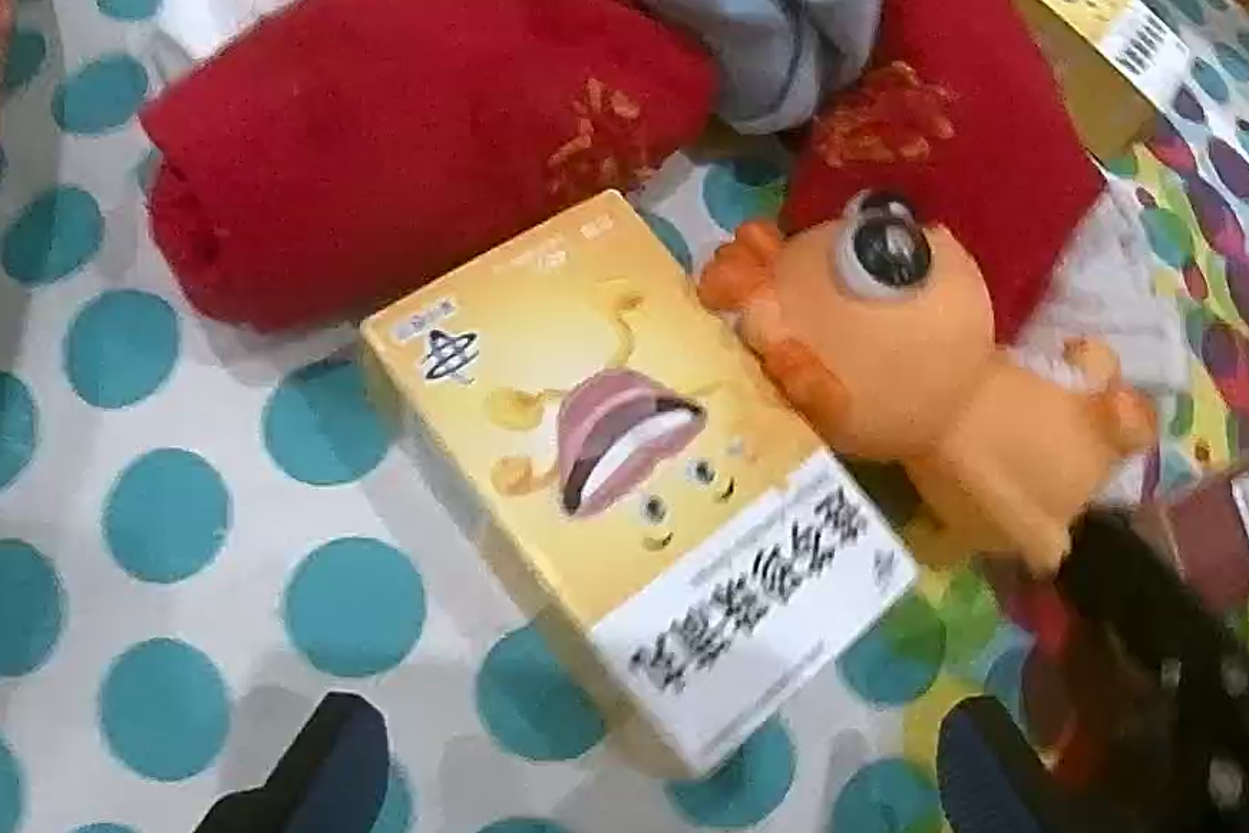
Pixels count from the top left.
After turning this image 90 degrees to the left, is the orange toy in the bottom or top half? Top.
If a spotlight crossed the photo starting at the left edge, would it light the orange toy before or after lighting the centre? After.
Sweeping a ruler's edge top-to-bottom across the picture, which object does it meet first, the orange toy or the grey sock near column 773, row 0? The grey sock.
